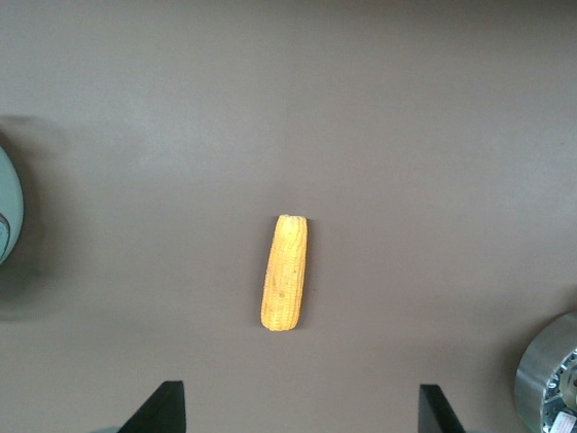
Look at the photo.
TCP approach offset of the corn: 0.35 metres.
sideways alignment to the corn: Left by 0.05 metres.
